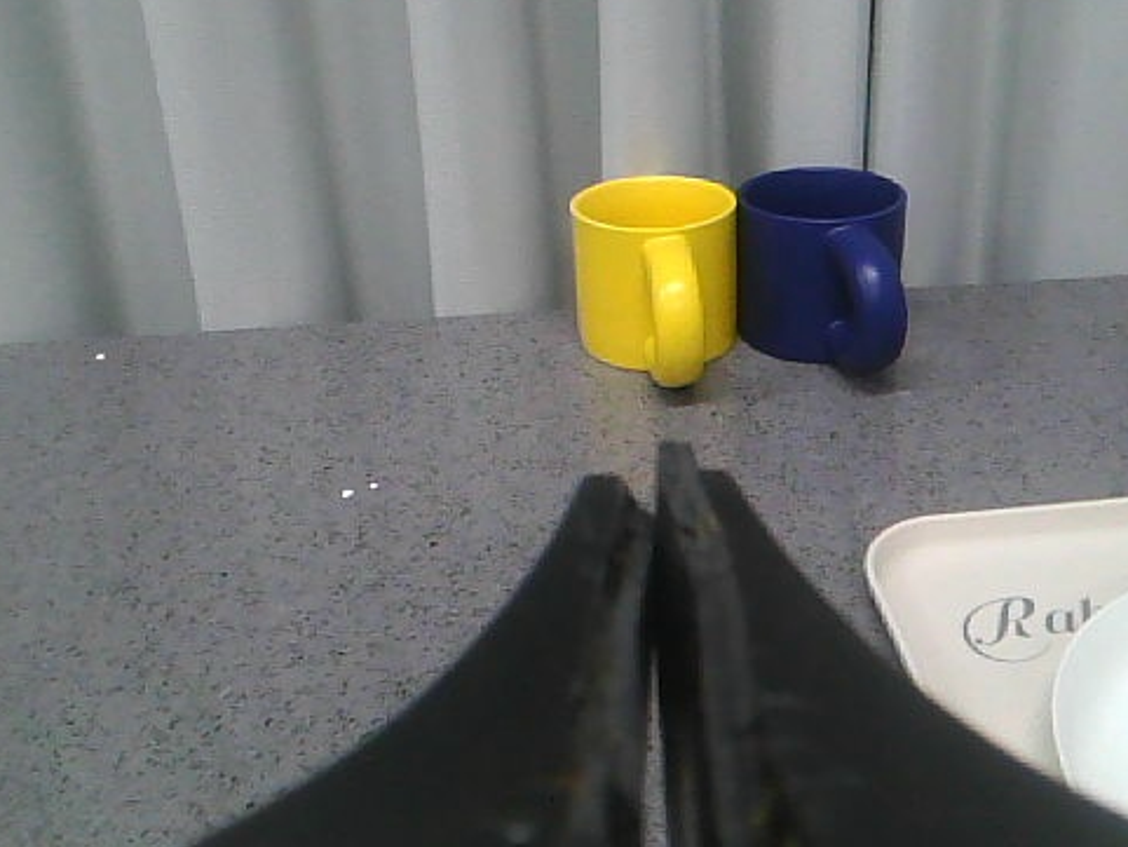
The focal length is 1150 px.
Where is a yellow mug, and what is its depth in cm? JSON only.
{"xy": [655, 235], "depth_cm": 56.9}
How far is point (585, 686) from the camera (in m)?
0.077
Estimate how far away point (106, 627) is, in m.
0.434
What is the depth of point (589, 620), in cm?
8.7
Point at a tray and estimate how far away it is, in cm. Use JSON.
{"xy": [983, 597], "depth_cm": 42.5}
